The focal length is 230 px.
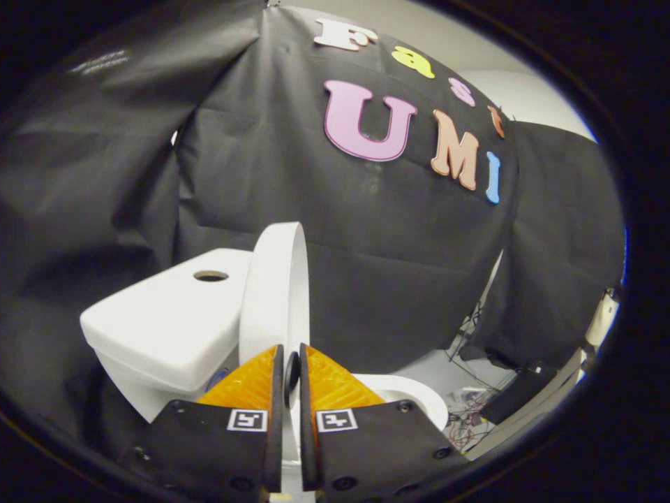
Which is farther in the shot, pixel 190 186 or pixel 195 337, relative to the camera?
pixel 190 186

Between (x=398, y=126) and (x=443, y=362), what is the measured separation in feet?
4.638

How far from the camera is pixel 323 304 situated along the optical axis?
689 millimetres

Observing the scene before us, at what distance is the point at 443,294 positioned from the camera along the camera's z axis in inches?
34.36

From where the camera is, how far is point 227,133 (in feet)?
1.573

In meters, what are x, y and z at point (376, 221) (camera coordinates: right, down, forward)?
(0.128, -0.103, 0.687)

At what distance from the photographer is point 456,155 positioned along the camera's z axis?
72.1 cm

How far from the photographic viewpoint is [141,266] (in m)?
0.317

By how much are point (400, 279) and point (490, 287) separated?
94.6 cm

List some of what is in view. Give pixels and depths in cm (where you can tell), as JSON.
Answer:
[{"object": "white toilet lid", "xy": [276, 293]}, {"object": "white tank", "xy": [167, 328], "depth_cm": 12.7}, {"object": "black box", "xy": [519, 392]}]

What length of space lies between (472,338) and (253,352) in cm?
162.1

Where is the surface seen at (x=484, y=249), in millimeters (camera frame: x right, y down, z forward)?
(730, -22, 934)

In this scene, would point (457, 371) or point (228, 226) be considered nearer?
point (228, 226)

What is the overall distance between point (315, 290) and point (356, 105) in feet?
2.201

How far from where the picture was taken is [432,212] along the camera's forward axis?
757 mm

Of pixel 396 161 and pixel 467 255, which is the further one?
pixel 467 255

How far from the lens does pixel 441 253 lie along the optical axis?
81.1 centimetres

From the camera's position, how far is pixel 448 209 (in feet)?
2.576
